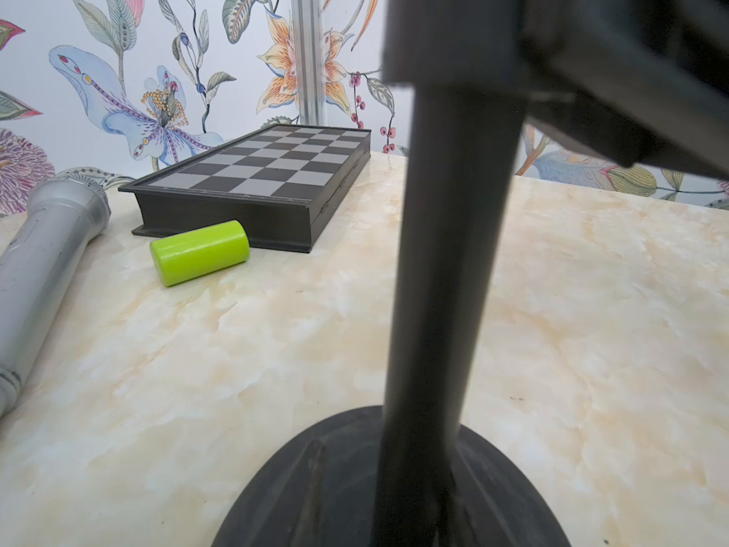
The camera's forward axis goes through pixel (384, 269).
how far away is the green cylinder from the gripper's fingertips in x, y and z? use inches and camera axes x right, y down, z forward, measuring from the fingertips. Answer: (-4.9, -2.3, 5.2)
